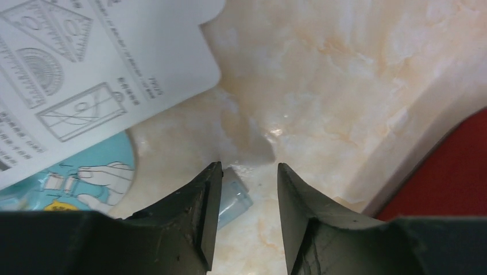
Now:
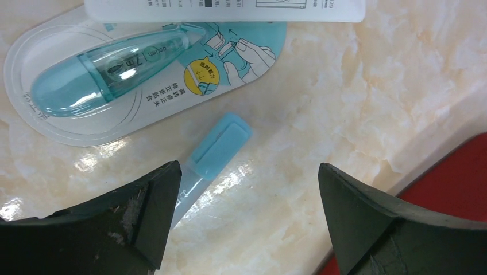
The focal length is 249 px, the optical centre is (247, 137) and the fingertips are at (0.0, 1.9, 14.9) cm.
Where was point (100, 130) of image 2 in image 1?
out of view
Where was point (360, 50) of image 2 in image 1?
[242, 105]
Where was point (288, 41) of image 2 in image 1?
[140, 141]
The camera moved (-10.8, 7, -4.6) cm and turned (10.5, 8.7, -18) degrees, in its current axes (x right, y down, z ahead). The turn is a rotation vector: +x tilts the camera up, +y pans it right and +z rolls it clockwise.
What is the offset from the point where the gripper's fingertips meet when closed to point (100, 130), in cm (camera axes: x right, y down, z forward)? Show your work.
Same point in image 1: out of view, so can't triangulate
Estimated depth ≈ 15.1 cm
Right of the camera = (x − centre x) × depth ÷ focal length = (100 − 247) × 15.1 ÷ 249 = -8.9 cm
Down from the camera = (y − centre y) × depth ÷ focal length = (130 − 137) × 15.1 ÷ 249 = -0.4 cm
Offset = (right, down, depth) − fingertips = (-8.9, -0.4, 15.1) − (0.0, 1.9, 14.9) = (-8.9, -2.3, 0.2) cm
Between the fingers? no
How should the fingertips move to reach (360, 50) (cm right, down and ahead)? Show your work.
Same point in image 1: (242, 105)
Lens distortion: small
Without the rotation = (242, 105) rotated by (-10.5, -8.7, 18) degrees = (208, 144)
Shift in x = 208 − 360 = -152 px
Pixels from centre = 208 − 247 = -39 px
Depth = (focal length × move right − pixels from centre × move ahead) ÷ shift = (249 × (-10.8) − (-39) × (-4.6)) ÷ (-152) = (-2689.2 − 179.4) ÷ (-152) = -2868.6 ÷ (-152) = 18.9 cm
Right of the camera ≈ 8.7 cm
Down from the camera ≈ -6.7 cm
Offset = (right, down, depth) − fingertips = (8.7, -6.7, 18.9) − (0.0, 1.9, 14.9) = (8.7, -8.6, 4.0) cm
Between the fingers? no
